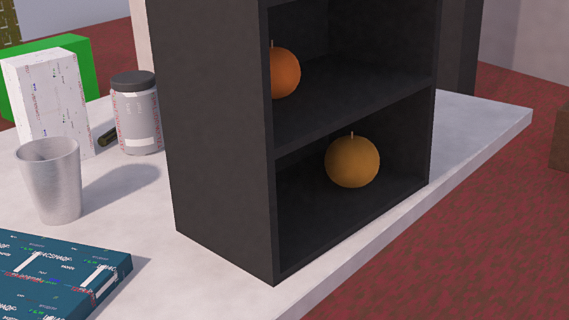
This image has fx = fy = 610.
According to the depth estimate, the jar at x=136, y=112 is 94.4 centimetres from the camera.
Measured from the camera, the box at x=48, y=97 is 90.6 centimetres away.
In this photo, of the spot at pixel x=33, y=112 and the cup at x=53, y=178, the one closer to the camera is the cup at x=53, y=178.
